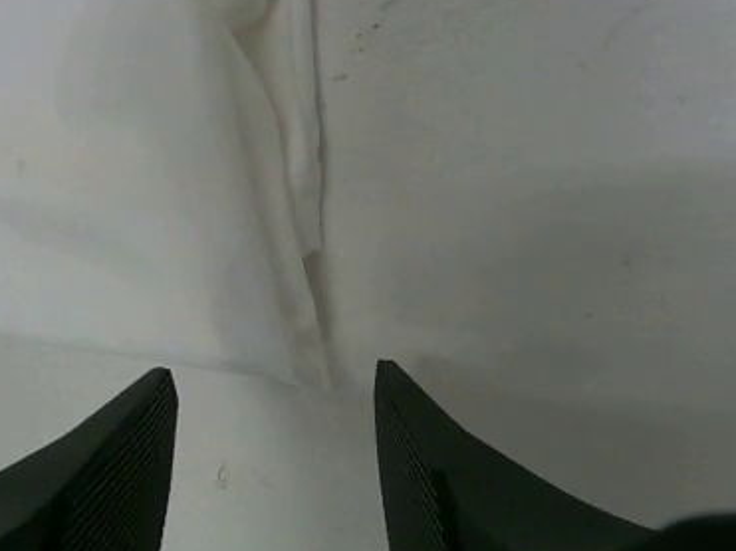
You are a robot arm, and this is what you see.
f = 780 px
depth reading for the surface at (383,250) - 0.160 meters
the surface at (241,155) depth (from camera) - 0.173 meters
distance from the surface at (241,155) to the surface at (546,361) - 0.079 meters
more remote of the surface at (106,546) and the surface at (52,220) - the surface at (52,220)
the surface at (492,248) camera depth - 0.148 meters
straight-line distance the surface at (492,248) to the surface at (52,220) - 0.128 meters
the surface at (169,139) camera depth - 0.183 meters
